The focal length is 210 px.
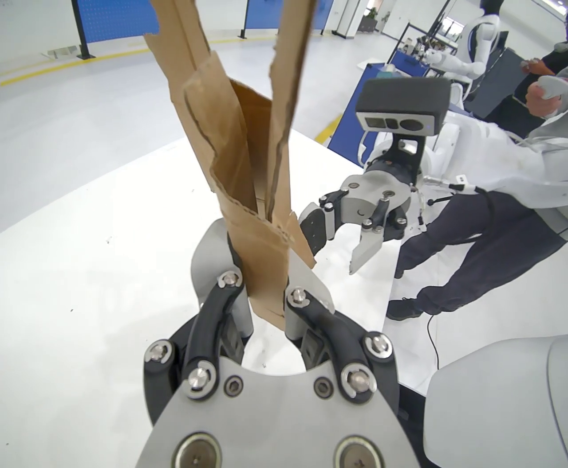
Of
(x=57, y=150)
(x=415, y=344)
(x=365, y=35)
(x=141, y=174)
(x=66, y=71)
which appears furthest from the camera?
(x=365, y=35)

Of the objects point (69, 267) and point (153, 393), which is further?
point (69, 267)

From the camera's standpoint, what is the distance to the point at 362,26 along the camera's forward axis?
5574 millimetres

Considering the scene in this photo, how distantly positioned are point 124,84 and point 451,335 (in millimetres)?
3147

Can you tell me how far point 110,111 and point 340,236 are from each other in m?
2.012

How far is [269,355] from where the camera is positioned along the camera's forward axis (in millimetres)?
299

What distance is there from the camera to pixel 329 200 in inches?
9.31

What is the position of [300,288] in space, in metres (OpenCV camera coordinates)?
(0.010, 0.021, 0.088)

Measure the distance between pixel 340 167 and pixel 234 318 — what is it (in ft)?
2.044

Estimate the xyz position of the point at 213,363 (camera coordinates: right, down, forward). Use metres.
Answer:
(-0.019, 0.038, 0.063)

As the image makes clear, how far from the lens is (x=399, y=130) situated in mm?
179

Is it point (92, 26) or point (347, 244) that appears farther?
point (92, 26)

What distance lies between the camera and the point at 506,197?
0.653 m

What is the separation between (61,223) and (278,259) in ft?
1.380

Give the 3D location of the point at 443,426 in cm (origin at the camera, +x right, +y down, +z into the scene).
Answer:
(23.4, 26.2, 26.7)

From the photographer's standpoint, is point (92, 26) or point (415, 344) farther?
point (92, 26)

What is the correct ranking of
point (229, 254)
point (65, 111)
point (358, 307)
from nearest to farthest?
1. point (229, 254)
2. point (358, 307)
3. point (65, 111)

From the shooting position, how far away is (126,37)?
2.186 meters

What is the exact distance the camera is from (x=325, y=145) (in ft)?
6.787

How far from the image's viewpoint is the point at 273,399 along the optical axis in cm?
5.6

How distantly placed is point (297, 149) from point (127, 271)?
0.526 metres

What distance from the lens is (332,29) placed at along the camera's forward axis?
524.9 centimetres

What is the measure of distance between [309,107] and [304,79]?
88.8 cm
